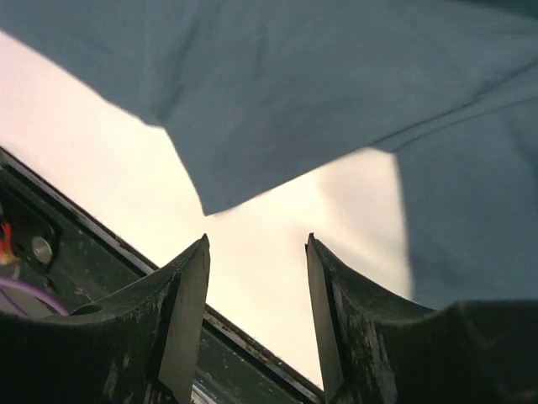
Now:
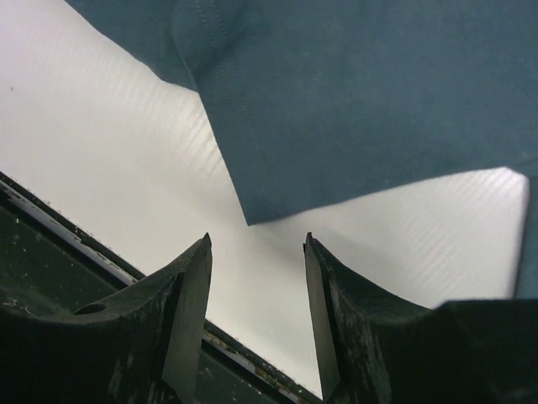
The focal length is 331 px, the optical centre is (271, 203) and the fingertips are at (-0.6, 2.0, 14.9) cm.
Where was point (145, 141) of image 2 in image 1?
[141, 166]
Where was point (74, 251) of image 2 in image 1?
[115, 252]
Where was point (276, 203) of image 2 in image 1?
[224, 197]
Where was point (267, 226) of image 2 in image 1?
[219, 215]
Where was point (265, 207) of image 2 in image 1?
[216, 202]
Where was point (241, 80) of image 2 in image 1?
[187, 116]
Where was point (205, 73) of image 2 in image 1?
[166, 116]
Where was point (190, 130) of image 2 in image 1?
[164, 154]
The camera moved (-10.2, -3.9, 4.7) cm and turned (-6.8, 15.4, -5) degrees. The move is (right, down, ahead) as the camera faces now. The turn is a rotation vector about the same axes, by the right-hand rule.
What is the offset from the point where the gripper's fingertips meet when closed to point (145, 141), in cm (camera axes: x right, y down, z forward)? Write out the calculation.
Match in image 1: (141, 166)
Lens distortion: small
Corrected for the turn = (141, 166) rotated by (6.8, -15.4, 5) degrees = (24, 98)
Shift in x = 24 − 145 = -121 px
Pixels from centre = 24 − 271 = -247 px
Depth = (focal length × move right − pixels from centre × move ahead) ÷ shift = (331 × (-10.2) − (-247) × 4.7) ÷ (-121) = (-3376.2 − (-1160.9)) ÷ (-121) = -2215.3 ÷ (-121) = 18.3 cm
Right of the camera = (x − centre x) × depth ÷ focal length = (145 − 271) × 18.3 ÷ 331 = -7.0 cm
Down from the camera = (y − centre y) × depth ÷ focal length = (141 − 203) × 18.3 ÷ 331 = -3.4 cm
Offset = (right, down, depth) − fingertips = (-7.0, -3.4, 18.3) − (-0.6, 2.0, 14.9) = (-6.4, -5.4, 3.4) cm
Between the fingers? no
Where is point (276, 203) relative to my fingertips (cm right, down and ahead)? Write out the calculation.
Match in image 1: (224, 197)
Lens distortion: small
Corrected for the turn = (224, 197) rotated by (6.8, -15.4, 5) degrees = (129, 147)
Shift in x = 129 − 276 = -147 px
Pixels from centre = 129 − 271 = -142 px
Depth = (focal length × move right − pixels from centre × move ahead) ÷ shift = (331 × (-10.2) − (-142) × 4.7) ÷ (-147) = (-3376.2 − (-667.4)) ÷ (-147) = -2708.8 ÷ (-147) = 18.4 cm
Right of the camera = (x − centre x) × depth ÷ focal length = (276 − 271) × 18.4 ÷ 331 = 0.3 cm
Down from the camera = (y − centre y) × depth ÷ focal length = (203 − 203) × 18.4 ÷ 331 = 0.0 cm
Offset = (right, down, depth) − fingertips = (0.3, 0.0, 18.4) − (-0.6, 2.0, 14.9) = (0.9, -2.0, 3.5) cm
Between the fingers? no
